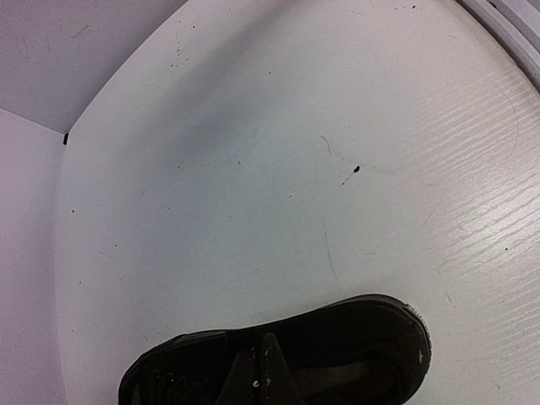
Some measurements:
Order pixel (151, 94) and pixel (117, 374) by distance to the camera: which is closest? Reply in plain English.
Closer: pixel (117, 374)
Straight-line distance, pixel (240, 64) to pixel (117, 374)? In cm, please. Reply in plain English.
About 37.4 centimeters, straight-line.
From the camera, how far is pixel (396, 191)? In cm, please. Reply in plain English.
It's roughly 15.6 centimeters from the lens.
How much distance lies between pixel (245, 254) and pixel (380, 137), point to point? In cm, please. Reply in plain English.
About 12.4 centimeters apart.
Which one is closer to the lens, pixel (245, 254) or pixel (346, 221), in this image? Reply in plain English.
Pixel (346, 221), by the look of it.
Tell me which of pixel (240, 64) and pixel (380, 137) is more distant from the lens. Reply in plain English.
Pixel (240, 64) is further away.
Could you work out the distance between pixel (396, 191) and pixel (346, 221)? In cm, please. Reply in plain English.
Estimated: 3.5 centimeters.
